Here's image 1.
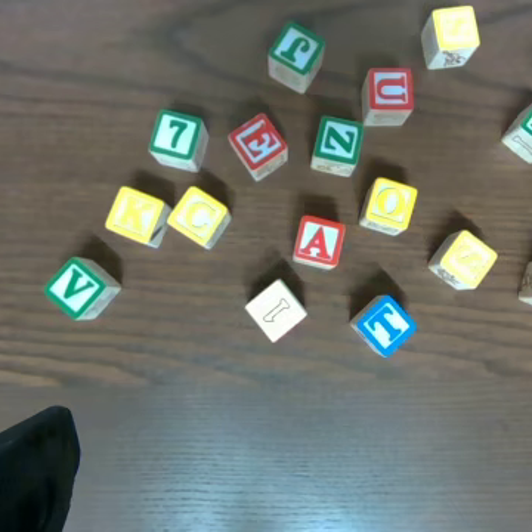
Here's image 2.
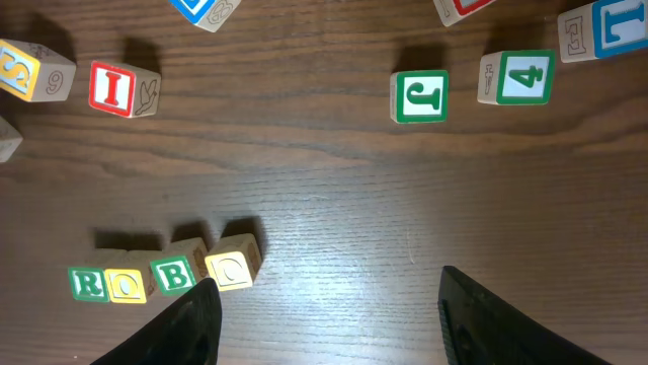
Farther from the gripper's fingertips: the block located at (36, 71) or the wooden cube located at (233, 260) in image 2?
The block.
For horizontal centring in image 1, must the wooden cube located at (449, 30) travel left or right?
Left.
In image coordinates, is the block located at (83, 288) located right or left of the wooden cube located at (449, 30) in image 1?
Left.
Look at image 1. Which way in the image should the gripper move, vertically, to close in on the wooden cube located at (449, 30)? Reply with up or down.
Up.
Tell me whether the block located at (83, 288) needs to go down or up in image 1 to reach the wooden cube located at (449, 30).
Up.
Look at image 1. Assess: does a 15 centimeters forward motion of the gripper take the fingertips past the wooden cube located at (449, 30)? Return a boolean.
False
